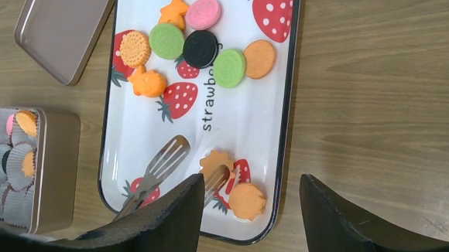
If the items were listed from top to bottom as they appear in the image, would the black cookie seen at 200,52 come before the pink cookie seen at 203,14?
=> no
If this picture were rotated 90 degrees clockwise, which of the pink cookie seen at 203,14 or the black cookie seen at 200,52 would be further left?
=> the black cookie
